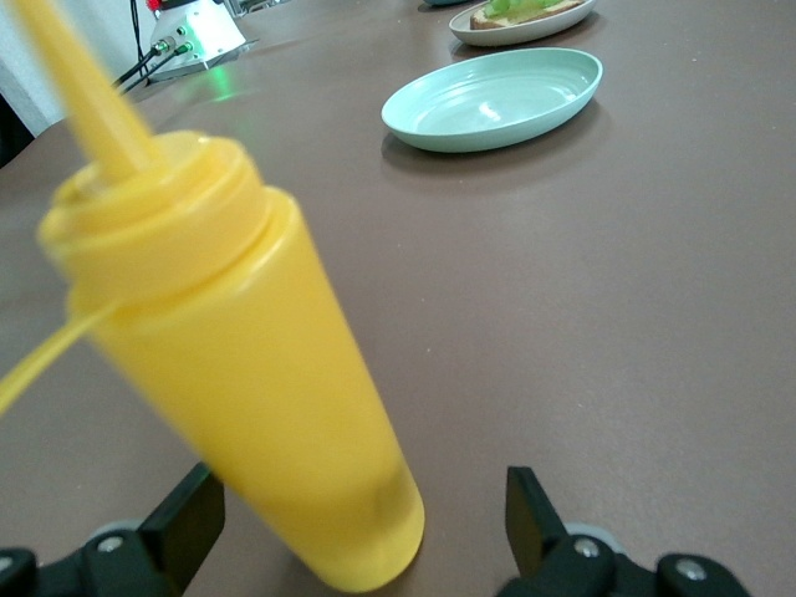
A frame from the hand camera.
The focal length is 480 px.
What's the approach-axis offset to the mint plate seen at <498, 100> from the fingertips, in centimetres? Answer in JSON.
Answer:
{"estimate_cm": 32.7}
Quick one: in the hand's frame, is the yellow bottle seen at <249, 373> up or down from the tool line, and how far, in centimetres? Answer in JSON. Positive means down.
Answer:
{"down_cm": -5.4}
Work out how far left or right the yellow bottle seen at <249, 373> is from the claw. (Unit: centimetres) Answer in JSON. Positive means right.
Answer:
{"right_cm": -1.8}
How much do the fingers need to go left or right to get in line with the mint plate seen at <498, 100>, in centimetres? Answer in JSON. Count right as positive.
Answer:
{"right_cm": 10.8}
